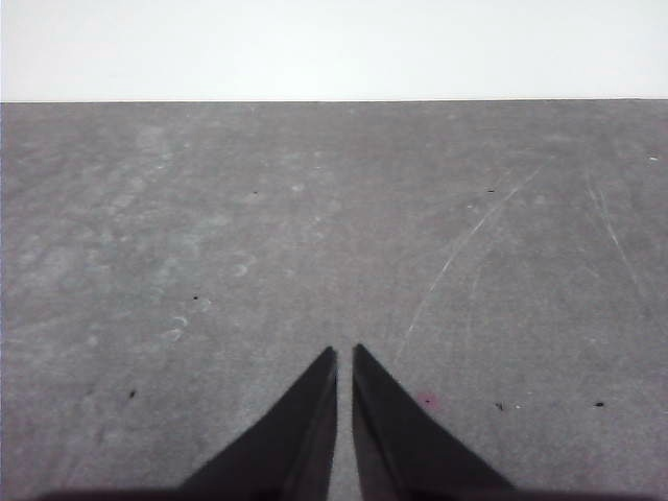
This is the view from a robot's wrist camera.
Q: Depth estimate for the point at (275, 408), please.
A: 8.9 cm
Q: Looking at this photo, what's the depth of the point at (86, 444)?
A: 23.2 cm
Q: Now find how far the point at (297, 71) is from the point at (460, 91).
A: 23.4 cm
